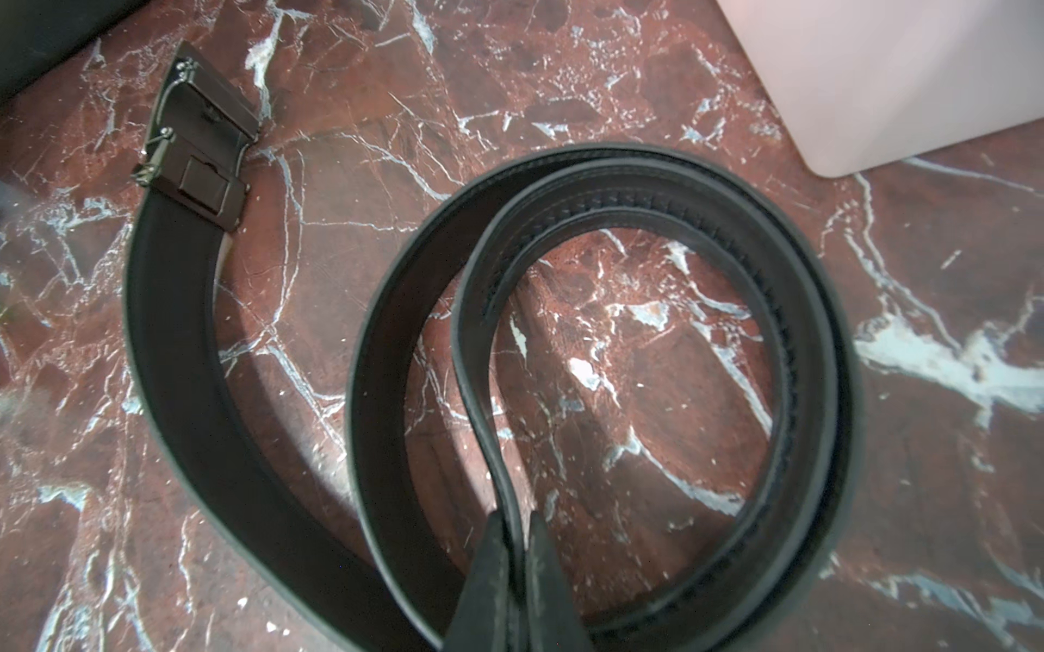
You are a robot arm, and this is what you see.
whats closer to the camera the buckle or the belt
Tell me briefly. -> Should be the belt.
